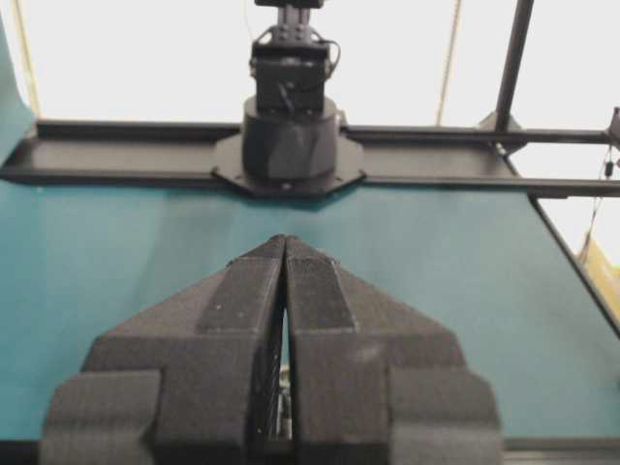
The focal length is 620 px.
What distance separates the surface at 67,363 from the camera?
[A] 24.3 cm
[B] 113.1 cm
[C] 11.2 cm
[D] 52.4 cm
D
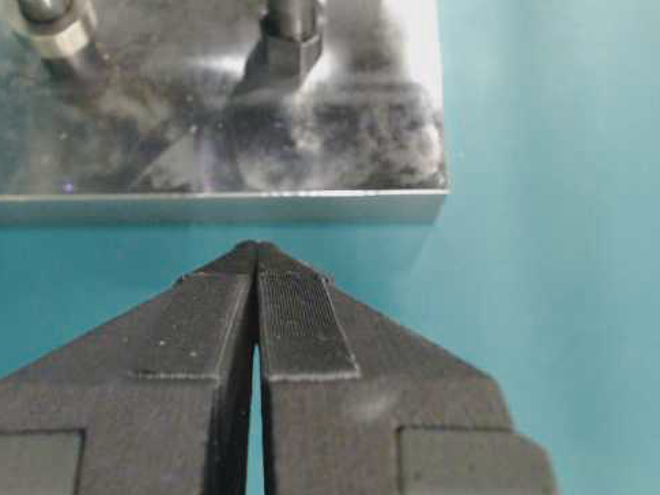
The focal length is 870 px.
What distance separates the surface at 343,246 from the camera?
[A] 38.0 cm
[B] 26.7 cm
B
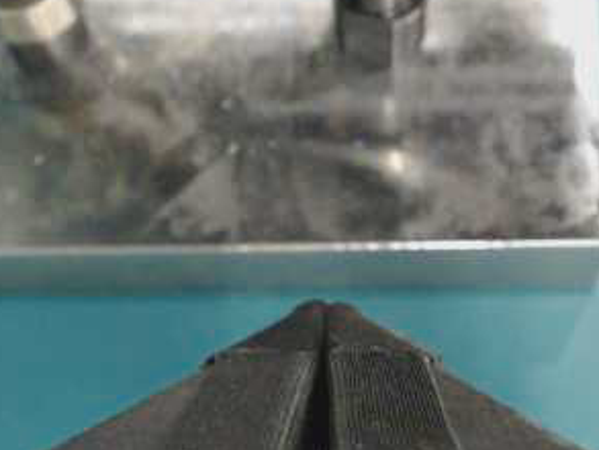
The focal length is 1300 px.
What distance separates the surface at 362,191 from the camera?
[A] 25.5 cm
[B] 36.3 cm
A
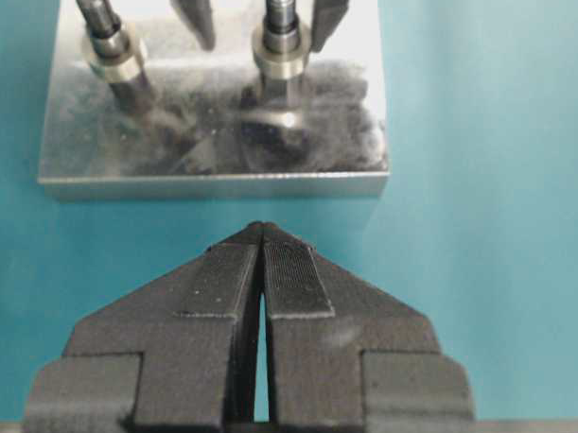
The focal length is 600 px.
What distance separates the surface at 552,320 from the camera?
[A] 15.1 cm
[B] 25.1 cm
B
